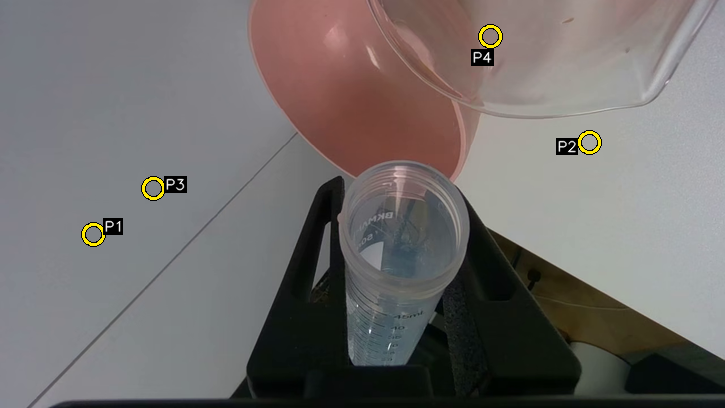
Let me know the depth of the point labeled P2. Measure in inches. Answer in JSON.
{"answer_in": 8.9}
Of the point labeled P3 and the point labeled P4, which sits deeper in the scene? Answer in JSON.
{"answer": "point labeled P3"}
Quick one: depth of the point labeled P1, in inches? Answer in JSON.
{"answer_in": 10.9}
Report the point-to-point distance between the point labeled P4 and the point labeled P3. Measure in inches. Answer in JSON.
{"answer_in": 10.9}
